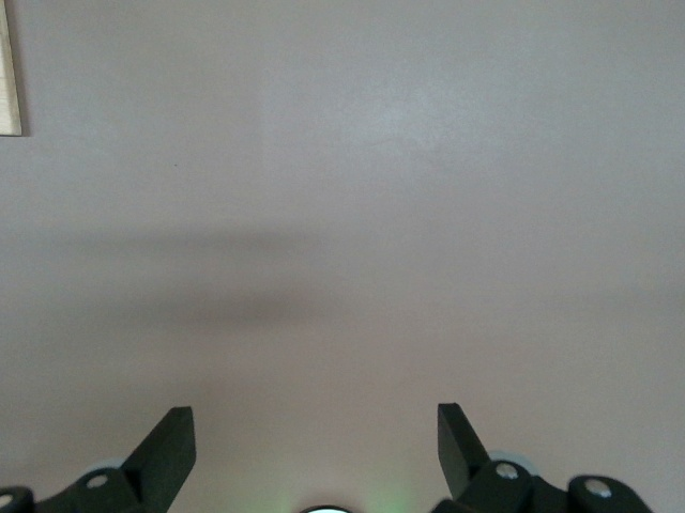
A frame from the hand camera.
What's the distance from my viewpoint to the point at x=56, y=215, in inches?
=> 20.9 in
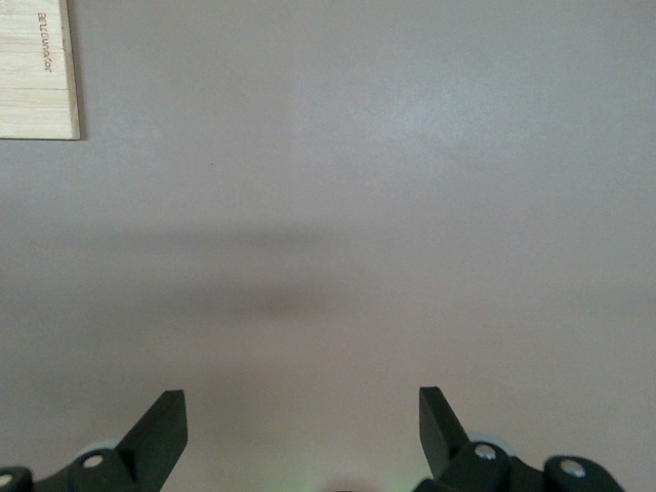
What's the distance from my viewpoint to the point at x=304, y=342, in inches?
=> 23.3 in
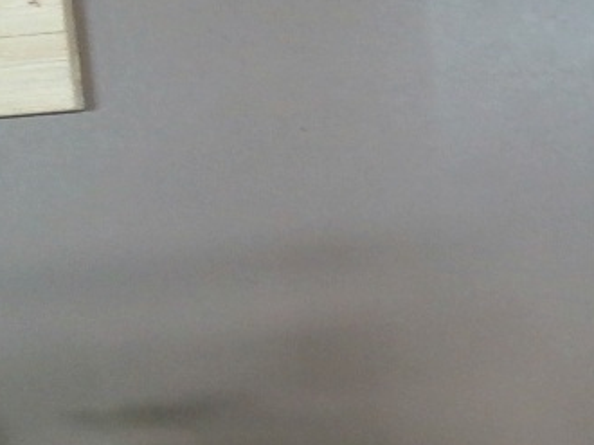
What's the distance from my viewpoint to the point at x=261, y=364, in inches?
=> 24.5 in
